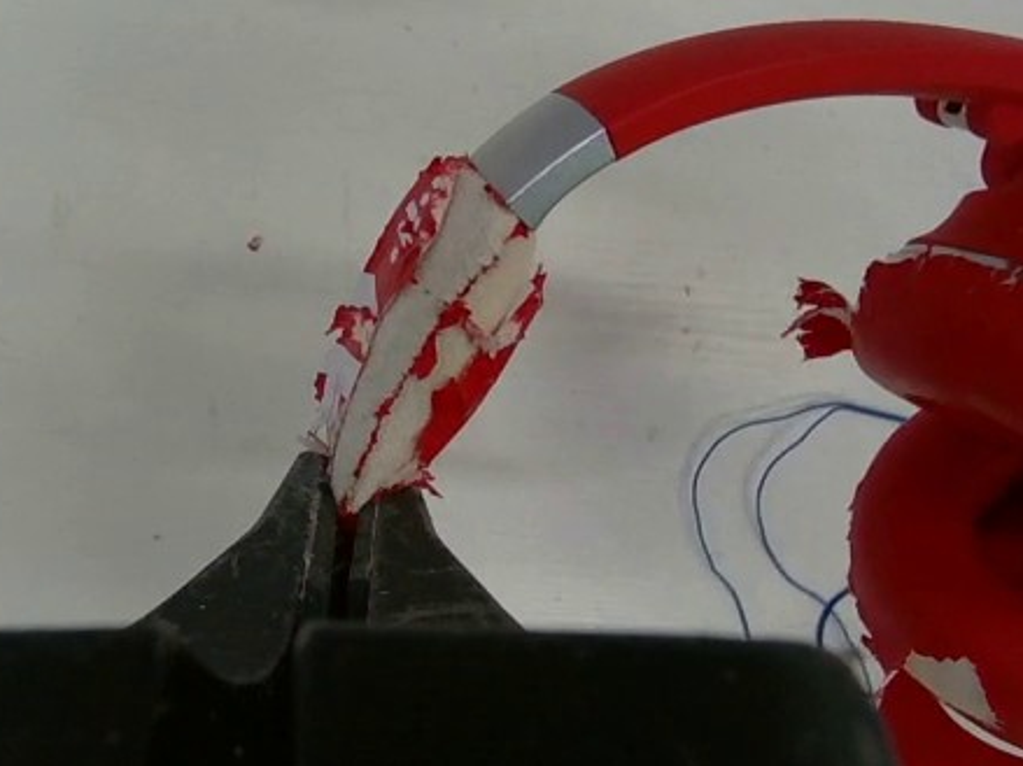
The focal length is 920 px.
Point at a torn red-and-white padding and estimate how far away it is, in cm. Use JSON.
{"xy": [441, 310], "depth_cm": 11.1}
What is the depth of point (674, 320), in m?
0.350
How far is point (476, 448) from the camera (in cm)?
34.9
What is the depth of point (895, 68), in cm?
11.1
